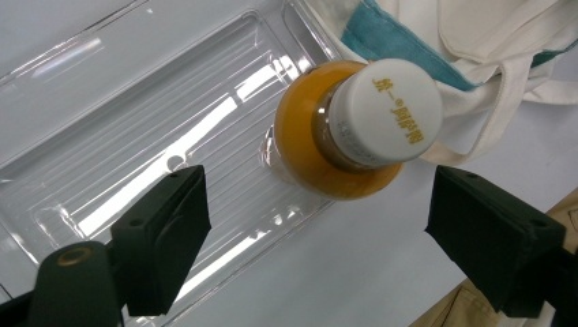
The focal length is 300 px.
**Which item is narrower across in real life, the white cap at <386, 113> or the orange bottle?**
The white cap.

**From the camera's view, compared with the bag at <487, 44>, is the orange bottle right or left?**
Left.

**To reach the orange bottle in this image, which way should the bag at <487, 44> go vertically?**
Down.

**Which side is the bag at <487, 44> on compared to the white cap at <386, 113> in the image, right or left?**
Right.

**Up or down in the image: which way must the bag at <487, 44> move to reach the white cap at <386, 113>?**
Down.

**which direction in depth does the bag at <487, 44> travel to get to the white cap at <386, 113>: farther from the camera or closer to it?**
Closer.

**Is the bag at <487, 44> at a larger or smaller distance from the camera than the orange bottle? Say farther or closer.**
Farther.

